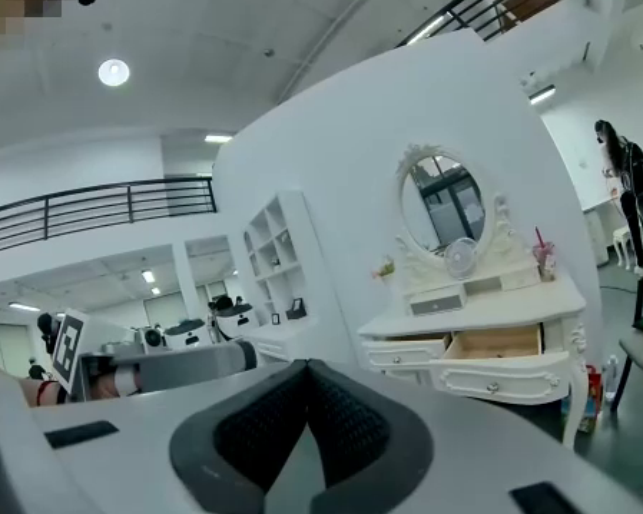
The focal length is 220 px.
### If I drew a straight line from the open drawer at (499, 344) to the surface at (414, 145), how long would it be?
approx 1.04 meters

### depth from camera for the surface at (414, 145)
1.07 meters from the camera.

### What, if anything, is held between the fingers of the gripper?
Nothing

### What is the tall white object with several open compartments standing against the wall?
It is a shelving unit.

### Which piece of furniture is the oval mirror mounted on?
The white dressing table

### Depth estimate for the open drawer at (499, 344), please.
Estimated at 0.68 meters.

### Quick one: depth of the surface at (239, 141)?
Roughly 2.65 meters from the viewpoint.

